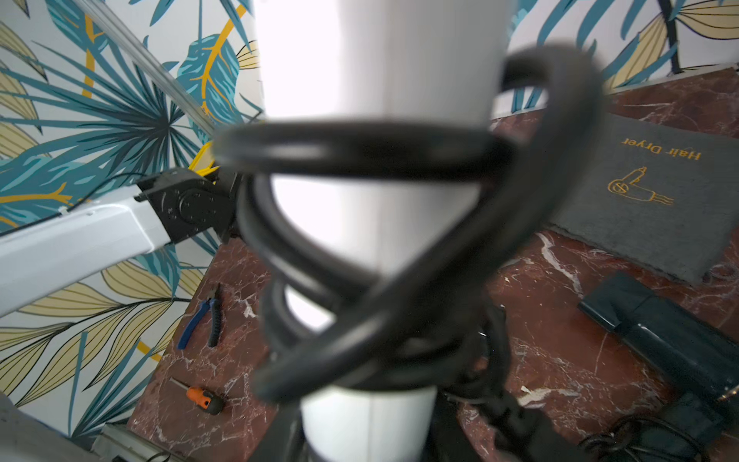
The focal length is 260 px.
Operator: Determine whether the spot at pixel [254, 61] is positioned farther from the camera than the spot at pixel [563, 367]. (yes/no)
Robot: Yes.
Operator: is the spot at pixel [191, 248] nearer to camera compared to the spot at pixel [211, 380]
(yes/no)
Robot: No.
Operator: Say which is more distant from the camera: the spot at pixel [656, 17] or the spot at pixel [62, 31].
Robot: spot at pixel [62, 31]
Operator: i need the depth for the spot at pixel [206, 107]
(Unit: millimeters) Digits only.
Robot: 782
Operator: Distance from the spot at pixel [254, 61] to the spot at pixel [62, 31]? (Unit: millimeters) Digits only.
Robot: 386
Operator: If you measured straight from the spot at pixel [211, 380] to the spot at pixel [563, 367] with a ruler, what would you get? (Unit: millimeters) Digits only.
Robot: 611
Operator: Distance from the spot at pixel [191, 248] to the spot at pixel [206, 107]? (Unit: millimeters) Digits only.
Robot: 398
